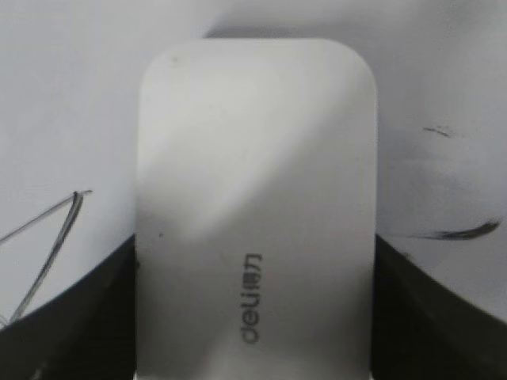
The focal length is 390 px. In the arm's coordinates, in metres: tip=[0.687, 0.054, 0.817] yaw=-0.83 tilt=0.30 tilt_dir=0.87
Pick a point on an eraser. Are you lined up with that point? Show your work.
Eraser: at (253, 214)
Where the gripper would land: (251, 257)
Error right in the image ≈ 0.001 m
Error up in the image ≈ 0.018 m
Image right, in the arm's axes = (cos(yaw), sin(yaw)) = (cos(-0.83), sin(-0.83)) = (0.675, -0.738)
Image up, in the arm's axes = (-sin(yaw), cos(yaw)) = (0.738, 0.675)
Move = error right × image right + error up × image up = 0.001 × (0.675, -0.738) + 0.018 × (0.738, 0.675) = (0.014, 0.011) m
New position = tip + move = (0.687, 0.054) + (0.014, 0.011) = (0.701, 0.065) m
Length of the move = √(0.014² + 0.011²) = 0.018 m
Lined up (within 0.02 m)? 0.018 < 0.02, so yes
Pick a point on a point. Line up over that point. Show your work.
Point: at (62, 236)
Where the gripper would land: (251, 257)
Error right in the image ≈ -0.073 m
Error up in the image ≈ -0.003 m
Image right, in the arm's axes = (cos(yaw), sin(yaw)) = (cos(-0.83), sin(-0.83)) = (0.675, -0.738)
Image up, in the arm's axes = (-sin(yaw), cos(yaw)) = (0.738, 0.675)
Move = error right × image right + error up × image up = -0.073 × (0.675, -0.738) + (-0.003) × (0.738, 0.675) = (-0.051, 0.052) m
New position = tip + move = (0.687, 0.054) + (-0.051, 0.052) = (0.636, 0.106) m
Length of the move = √((-0.051)² + 0.052²) = 0.073 m
Lined up before moving (within 0.02 m)? 0.073 ≥ 0.02, so no
